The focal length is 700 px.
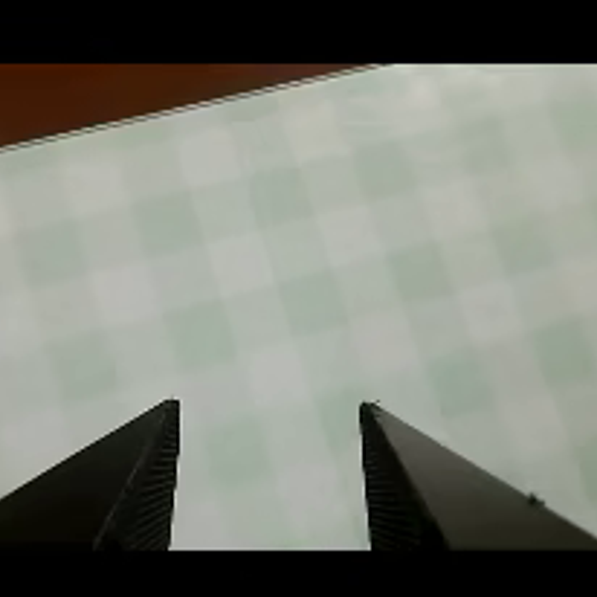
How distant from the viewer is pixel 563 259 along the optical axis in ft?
1.62

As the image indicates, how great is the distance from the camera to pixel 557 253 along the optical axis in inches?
19.51

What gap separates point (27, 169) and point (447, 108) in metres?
0.30

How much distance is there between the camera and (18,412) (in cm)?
42.4

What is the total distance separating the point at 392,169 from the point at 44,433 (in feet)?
0.96

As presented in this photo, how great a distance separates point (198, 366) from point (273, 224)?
0.11 metres

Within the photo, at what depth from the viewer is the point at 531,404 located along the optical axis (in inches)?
18.36

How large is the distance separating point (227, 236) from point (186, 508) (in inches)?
7.02

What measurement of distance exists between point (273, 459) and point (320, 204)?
175 mm

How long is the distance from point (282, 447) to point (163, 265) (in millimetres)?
142

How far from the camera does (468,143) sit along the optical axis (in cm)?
50.7

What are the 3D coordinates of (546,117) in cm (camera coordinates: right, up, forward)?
(18.2, 13.3, 52.0)

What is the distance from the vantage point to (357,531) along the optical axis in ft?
1.42

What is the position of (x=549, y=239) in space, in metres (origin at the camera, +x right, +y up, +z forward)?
(0.177, 0.042, 0.497)

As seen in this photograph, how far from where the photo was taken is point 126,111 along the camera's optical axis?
1.579ft

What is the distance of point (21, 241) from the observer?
45.0 cm

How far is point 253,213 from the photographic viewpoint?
0.47 m

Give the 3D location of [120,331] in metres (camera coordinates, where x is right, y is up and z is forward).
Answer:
(-0.114, -0.021, 0.444)
